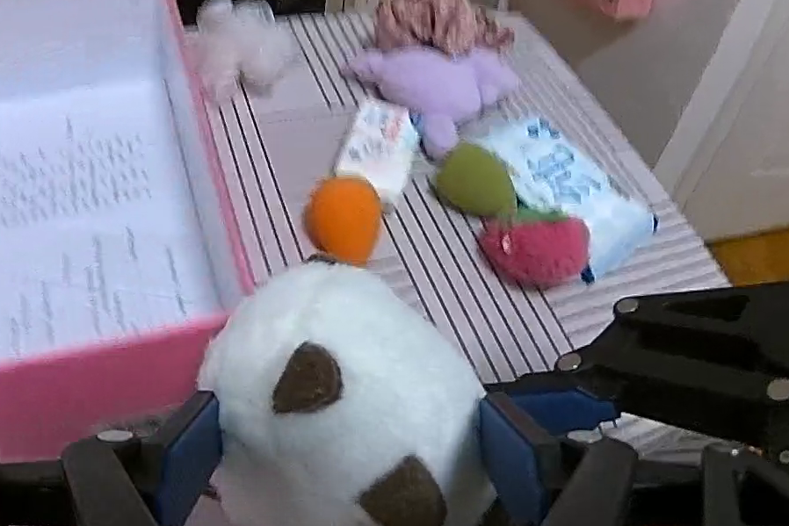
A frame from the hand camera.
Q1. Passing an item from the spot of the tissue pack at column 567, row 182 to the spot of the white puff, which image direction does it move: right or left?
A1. left

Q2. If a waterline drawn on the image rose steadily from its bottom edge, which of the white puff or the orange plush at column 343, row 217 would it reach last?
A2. the white puff

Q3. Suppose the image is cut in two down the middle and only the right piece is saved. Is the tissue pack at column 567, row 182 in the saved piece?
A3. yes

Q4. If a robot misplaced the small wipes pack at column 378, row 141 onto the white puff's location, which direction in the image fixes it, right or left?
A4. right

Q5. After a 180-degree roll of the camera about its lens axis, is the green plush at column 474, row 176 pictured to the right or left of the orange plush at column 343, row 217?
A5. left

